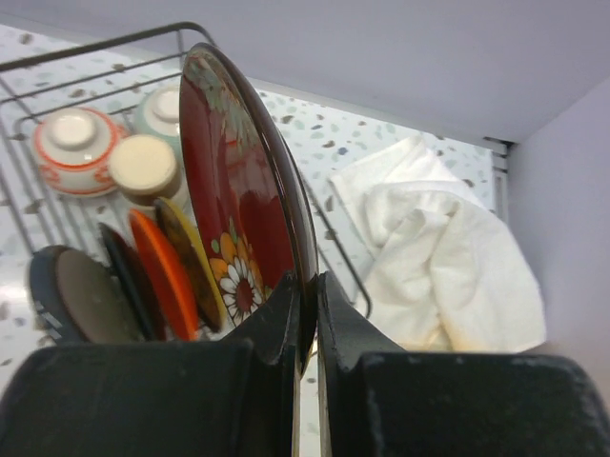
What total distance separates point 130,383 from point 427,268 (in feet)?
1.601

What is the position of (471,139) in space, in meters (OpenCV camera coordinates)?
(0.271, -0.162, 0.636)

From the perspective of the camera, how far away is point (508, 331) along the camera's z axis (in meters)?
0.503

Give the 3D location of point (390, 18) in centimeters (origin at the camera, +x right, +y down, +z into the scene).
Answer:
(9.6, -26.7, 45.9)

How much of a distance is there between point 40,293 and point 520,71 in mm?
608

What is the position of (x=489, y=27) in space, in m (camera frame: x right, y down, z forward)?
(0.217, -0.254, 0.454)

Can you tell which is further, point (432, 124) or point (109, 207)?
point (432, 124)

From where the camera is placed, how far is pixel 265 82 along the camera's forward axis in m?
0.578

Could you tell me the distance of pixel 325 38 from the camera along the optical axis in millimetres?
499

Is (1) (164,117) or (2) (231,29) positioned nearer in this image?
(1) (164,117)

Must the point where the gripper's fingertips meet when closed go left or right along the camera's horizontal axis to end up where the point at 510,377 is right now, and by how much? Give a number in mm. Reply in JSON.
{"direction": "right", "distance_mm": 19}

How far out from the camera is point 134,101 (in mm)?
519

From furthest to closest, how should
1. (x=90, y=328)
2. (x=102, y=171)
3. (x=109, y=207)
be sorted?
(x=109, y=207) → (x=102, y=171) → (x=90, y=328)

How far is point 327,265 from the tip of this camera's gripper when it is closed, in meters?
0.347

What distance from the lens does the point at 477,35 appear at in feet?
1.528

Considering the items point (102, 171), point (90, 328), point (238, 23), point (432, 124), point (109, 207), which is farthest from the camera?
point (432, 124)

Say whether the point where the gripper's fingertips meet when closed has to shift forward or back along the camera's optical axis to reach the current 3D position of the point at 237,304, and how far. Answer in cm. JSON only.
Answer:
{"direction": "forward", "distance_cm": 8.1}

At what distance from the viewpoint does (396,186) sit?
503 mm

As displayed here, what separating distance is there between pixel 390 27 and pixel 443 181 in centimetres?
22.5

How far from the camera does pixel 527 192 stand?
2.013 feet

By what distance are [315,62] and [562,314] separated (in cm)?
48.4

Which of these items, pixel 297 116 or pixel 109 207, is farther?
pixel 297 116

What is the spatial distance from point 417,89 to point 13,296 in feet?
1.928

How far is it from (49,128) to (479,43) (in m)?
0.520

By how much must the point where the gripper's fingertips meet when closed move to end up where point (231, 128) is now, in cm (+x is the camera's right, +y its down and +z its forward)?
(-3.5, -6.5, 1.7)

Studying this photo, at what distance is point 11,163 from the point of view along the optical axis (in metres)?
0.455

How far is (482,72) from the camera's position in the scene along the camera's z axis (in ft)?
1.704
